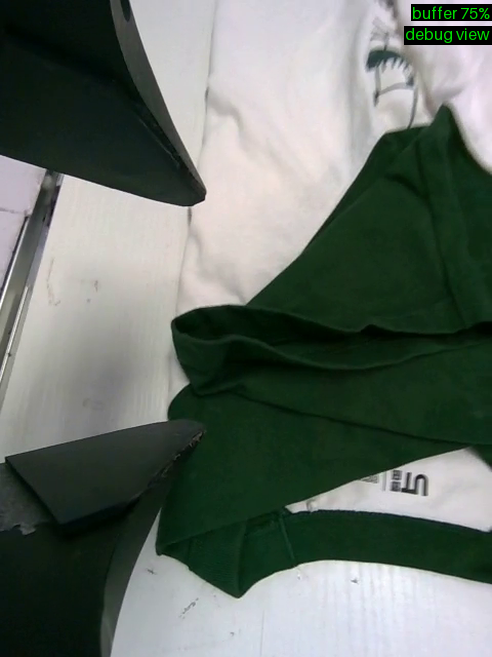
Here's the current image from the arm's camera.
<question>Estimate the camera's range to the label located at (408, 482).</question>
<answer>20.6 cm.</answer>
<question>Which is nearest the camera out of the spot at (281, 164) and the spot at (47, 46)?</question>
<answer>The spot at (47, 46).</answer>
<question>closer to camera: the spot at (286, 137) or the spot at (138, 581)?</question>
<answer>The spot at (138, 581).</answer>
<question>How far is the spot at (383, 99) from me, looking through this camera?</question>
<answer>29.1 cm.</answer>
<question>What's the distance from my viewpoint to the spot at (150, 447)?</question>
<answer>11.8 cm.</answer>
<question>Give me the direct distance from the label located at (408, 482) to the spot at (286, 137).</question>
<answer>23.7 cm.</answer>
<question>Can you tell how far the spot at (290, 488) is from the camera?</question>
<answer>20.5 cm.</answer>
